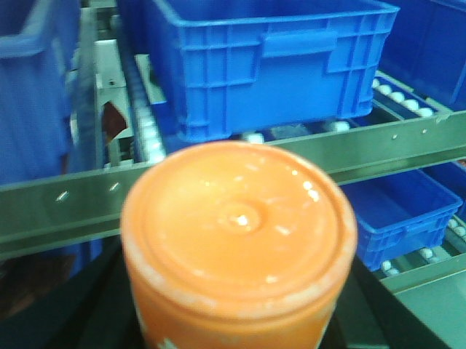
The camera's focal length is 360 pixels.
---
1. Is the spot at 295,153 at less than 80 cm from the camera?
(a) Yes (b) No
(a) Yes
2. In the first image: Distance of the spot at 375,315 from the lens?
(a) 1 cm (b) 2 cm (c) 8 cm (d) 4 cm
(c) 8 cm
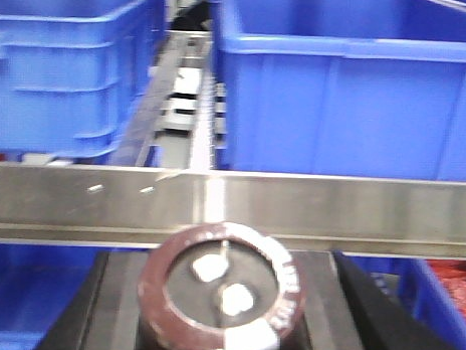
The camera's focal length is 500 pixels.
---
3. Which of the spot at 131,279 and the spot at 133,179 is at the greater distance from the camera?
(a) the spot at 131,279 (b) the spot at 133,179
(b) the spot at 133,179
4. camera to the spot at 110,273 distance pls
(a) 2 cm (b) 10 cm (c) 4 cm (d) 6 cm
(b) 10 cm
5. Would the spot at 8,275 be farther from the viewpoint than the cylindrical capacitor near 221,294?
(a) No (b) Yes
(b) Yes
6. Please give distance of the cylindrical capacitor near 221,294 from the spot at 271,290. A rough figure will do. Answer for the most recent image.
1 cm
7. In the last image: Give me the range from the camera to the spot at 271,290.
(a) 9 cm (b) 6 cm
(a) 9 cm
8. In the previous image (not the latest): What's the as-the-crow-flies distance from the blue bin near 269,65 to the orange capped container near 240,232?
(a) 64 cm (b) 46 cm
(b) 46 cm
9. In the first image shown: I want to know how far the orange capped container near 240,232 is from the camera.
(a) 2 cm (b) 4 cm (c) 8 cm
(c) 8 cm
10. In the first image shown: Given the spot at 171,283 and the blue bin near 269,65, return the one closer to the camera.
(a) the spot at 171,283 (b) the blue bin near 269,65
(a) the spot at 171,283
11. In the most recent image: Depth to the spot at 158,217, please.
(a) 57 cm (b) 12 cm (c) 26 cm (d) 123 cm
(a) 57 cm
